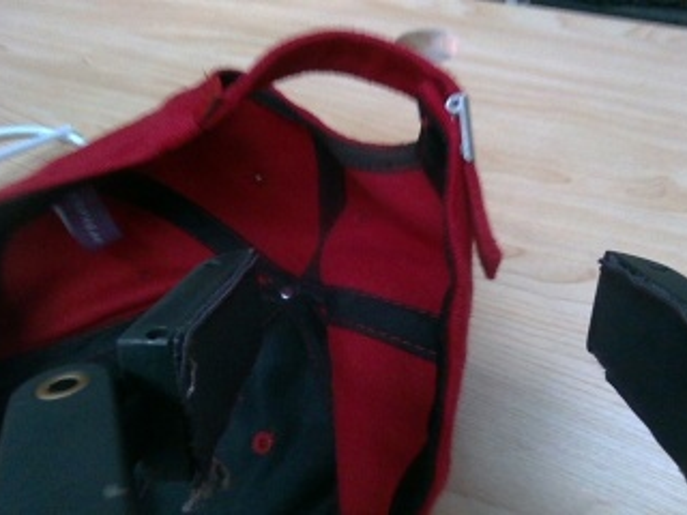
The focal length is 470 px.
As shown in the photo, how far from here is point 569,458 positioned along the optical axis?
0.526 feet

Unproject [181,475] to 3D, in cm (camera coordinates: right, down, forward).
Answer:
(-2.4, 3.3, 7.2)

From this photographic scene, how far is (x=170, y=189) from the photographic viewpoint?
21.3 cm

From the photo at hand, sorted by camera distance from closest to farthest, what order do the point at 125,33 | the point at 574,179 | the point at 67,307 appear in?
the point at 67,307, the point at 574,179, the point at 125,33

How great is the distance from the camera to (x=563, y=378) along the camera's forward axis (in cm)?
17.8

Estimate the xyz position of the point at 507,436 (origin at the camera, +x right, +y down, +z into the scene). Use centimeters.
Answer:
(6.1, 6.6, 16.8)

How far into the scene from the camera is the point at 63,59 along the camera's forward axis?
37.3 cm

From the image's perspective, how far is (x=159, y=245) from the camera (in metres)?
0.219

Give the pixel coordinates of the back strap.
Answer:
(355, 54)

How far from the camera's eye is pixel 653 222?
0.719 ft

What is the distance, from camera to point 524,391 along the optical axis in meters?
0.177

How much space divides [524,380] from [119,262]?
0.182 m

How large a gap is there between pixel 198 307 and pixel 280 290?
13.2cm

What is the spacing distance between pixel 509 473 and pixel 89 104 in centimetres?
34.0

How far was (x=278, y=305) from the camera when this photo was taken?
0.669 feet

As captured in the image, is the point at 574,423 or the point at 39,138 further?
the point at 39,138

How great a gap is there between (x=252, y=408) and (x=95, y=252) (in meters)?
0.103

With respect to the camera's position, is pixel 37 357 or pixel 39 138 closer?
pixel 37 357
